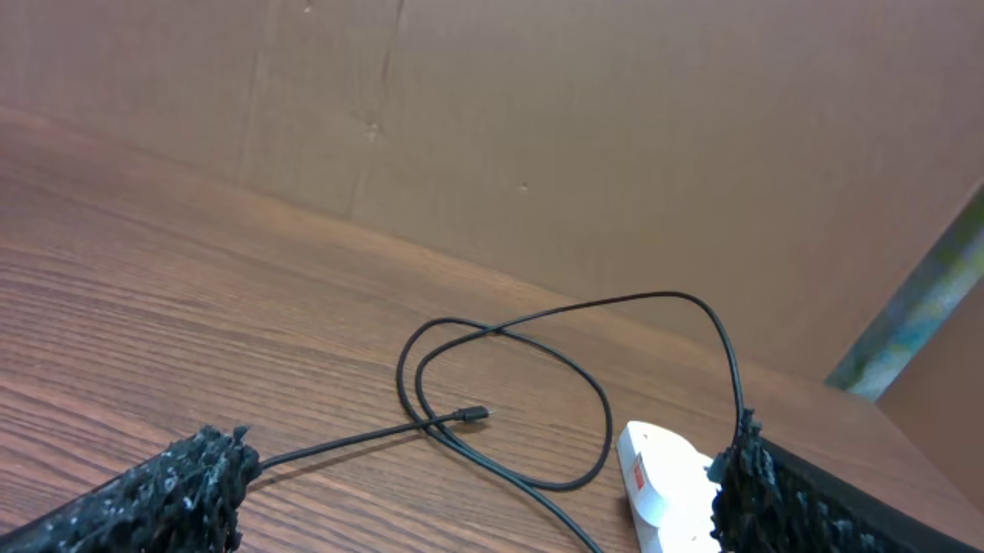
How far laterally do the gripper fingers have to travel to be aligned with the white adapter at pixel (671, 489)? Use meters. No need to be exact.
right 0.11 meters
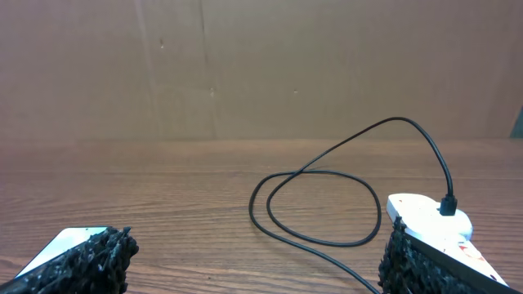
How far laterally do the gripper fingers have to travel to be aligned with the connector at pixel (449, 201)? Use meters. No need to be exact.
right 0.20 meters
